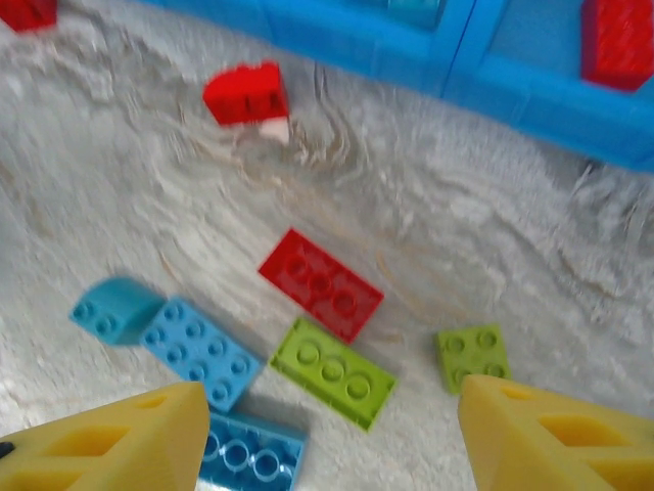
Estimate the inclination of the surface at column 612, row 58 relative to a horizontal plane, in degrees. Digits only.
6

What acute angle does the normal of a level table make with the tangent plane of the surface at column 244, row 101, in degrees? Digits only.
2

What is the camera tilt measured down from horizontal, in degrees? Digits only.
75

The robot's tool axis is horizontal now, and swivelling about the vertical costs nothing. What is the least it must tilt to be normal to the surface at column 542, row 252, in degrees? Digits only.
90

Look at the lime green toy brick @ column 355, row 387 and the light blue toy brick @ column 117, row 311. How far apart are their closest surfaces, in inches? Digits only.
3

